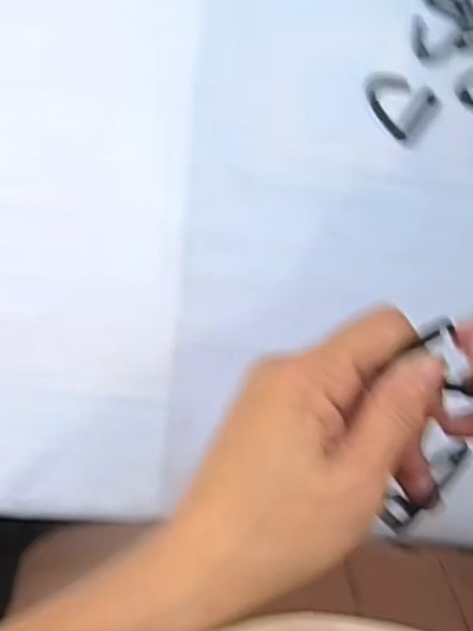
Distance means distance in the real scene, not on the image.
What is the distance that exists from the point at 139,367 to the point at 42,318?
0.075 metres

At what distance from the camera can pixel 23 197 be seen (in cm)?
47.5

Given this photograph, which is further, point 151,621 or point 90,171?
point 90,171

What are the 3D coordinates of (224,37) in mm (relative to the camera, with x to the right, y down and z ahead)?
(-7, -176, 450)

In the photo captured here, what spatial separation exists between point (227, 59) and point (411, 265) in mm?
177

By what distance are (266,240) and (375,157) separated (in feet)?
0.290

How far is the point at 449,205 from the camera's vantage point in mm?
466

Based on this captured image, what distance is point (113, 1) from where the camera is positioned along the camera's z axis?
0.453m

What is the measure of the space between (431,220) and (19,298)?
278 mm

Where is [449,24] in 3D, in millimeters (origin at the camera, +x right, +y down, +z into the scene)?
(133, -183, 447)

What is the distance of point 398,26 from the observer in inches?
17.63

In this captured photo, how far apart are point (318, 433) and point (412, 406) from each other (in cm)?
3.6

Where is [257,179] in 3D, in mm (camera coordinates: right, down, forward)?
(14, -88, 464)

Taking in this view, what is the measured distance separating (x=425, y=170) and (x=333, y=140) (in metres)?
0.063

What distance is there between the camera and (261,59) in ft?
1.482

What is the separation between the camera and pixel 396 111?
1.496 ft

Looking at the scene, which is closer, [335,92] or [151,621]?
[151,621]

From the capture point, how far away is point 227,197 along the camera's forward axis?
0.464m

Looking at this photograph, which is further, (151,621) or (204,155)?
(204,155)

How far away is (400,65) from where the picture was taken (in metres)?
0.451

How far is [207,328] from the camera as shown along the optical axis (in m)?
0.470
